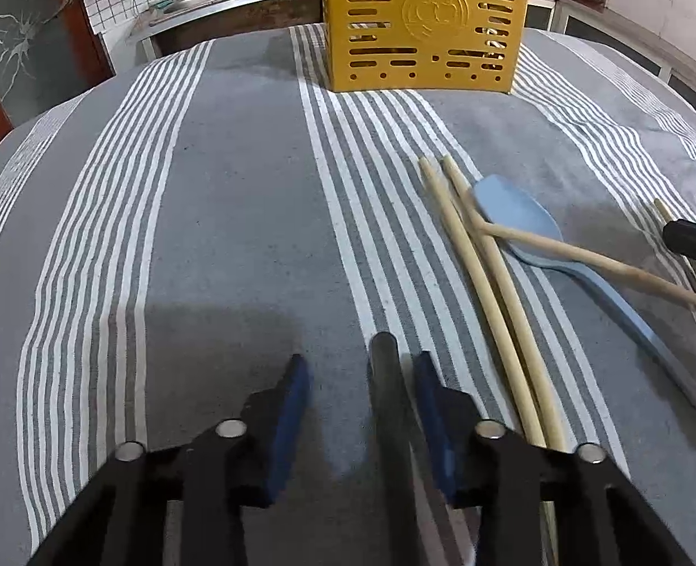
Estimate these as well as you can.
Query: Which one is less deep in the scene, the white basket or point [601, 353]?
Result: I can't tell, because I don't see any white basket.
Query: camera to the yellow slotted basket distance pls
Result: Approximately 18.6 cm.
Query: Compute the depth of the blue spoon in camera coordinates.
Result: Approximately 15.0 cm.
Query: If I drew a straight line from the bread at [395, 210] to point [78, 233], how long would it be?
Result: I can't tell, because I don't see any bread.
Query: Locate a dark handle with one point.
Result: [387, 388]
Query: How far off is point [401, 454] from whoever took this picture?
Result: Approximately 10.4 cm.
